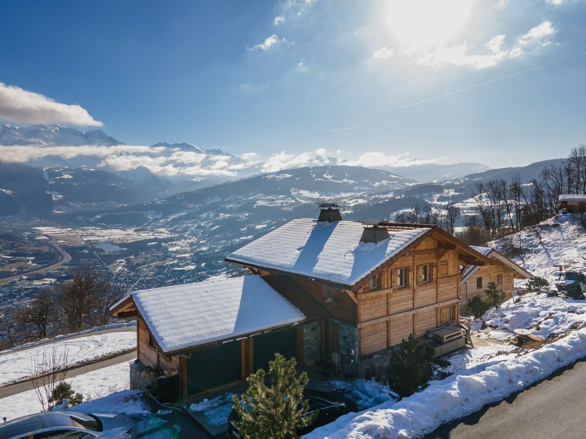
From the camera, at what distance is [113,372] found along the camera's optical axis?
2431 centimetres

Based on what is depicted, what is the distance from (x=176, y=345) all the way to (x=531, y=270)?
43.4 metres

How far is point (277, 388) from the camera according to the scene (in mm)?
7234

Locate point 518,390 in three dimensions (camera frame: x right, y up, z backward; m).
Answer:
(7.77, -5.92, -11.30)

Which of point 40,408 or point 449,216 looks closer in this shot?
point 40,408

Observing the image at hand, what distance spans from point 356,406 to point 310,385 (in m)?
2.55

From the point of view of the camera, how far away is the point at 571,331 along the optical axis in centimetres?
1692

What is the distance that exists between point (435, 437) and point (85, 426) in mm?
10289

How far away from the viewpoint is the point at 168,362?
1545cm

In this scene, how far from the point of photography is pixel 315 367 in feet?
57.1

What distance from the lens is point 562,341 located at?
14172 mm

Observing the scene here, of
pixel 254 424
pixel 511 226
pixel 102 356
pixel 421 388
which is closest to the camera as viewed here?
pixel 254 424

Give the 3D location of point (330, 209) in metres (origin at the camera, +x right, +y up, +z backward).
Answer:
(2.86, 0.72, -24.67)

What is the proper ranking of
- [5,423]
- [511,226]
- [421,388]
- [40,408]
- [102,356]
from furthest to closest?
[511,226] > [102,356] > [40,408] > [421,388] > [5,423]

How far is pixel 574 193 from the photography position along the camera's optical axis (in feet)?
232

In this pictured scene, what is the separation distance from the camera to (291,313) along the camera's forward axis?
16922 mm

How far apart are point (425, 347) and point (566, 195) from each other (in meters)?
60.3

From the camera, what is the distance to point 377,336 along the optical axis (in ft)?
57.7

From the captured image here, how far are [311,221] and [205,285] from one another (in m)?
10.8

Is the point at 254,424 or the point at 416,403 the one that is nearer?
the point at 254,424

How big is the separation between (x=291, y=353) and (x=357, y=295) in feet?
15.5

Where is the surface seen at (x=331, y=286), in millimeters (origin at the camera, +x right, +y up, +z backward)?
(2003, -3492, -17016)

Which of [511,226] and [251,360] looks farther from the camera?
[511,226]
